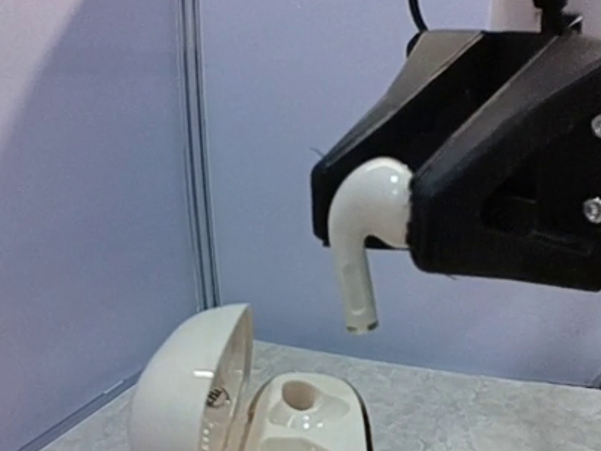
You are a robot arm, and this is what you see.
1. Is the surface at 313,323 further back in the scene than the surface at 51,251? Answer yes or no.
yes
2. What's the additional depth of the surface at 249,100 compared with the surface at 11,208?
11.6 in
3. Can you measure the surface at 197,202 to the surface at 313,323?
12.3 in
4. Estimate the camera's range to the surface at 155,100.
32.6 in
